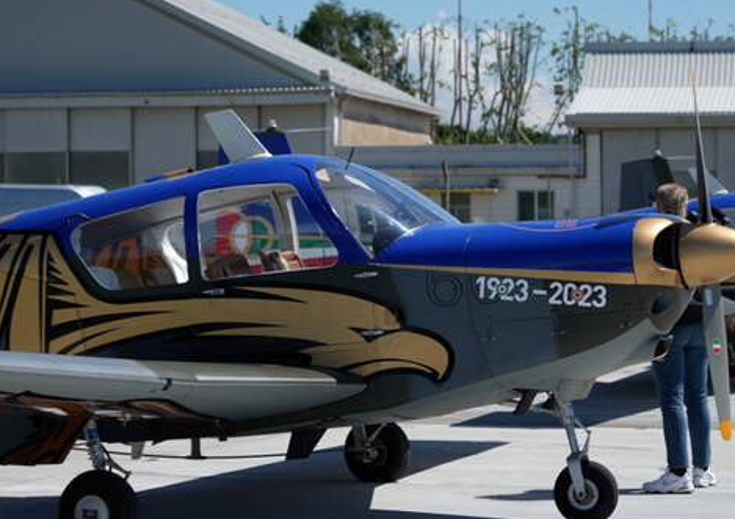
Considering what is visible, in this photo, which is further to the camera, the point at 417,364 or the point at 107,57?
the point at 107,57

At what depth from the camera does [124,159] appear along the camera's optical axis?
125 ft

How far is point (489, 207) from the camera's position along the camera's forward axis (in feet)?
114

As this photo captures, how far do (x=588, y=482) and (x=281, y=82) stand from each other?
30.7 metres

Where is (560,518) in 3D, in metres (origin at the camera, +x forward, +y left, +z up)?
(8.36, -1.18, -1.59)

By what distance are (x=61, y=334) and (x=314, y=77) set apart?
29.1 metres

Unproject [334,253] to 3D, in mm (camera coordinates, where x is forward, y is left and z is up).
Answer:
(8196, 196, 37)

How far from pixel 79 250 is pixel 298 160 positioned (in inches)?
58.9

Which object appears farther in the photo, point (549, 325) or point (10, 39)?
point (10, 39)

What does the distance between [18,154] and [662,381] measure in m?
32.2

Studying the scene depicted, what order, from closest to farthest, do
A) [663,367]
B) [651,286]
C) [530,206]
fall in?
1. [651,286]
2. [663,367]
3. [530,206]

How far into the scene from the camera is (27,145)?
1530 inches

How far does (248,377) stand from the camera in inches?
310

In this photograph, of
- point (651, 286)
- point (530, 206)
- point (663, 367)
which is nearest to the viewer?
point (651, 286)

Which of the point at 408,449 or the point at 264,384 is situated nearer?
the point at 264,384

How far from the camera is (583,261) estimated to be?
759 centimetres

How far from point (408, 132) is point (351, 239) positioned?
38.8 m

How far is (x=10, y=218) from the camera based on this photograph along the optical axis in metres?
9.17

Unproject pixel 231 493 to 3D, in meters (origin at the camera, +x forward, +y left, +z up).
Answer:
(9.76, 0.97, -1.66)

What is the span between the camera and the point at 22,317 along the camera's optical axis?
29.0 feet

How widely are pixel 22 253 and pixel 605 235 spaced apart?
3.75 m

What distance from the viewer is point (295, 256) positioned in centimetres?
837

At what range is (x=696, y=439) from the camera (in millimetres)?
9385
